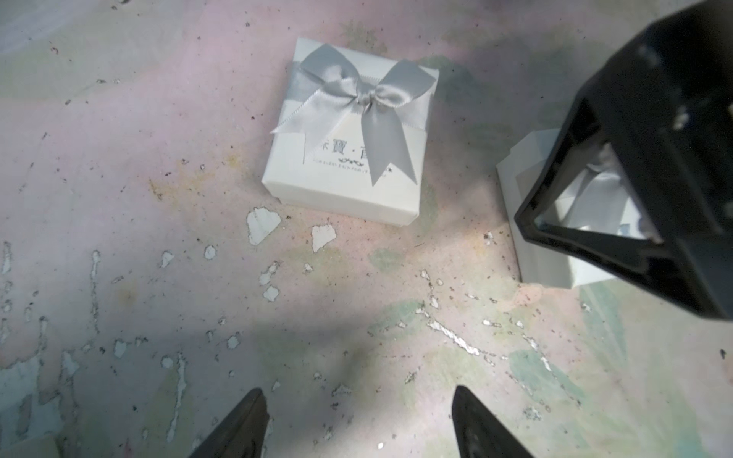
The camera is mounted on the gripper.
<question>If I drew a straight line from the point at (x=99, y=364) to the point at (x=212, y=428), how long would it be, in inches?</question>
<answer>2.5in</answer>
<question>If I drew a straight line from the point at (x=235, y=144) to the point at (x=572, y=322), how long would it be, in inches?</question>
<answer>8.6in</answer>
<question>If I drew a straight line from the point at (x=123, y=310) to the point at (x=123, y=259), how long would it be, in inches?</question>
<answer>1.0in</answer>
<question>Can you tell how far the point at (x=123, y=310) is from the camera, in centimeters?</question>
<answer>13.2cm</answer>
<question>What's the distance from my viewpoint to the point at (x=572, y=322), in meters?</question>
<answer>0.149m</answer>
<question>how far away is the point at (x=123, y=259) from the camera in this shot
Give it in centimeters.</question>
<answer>13.6cm</answer>
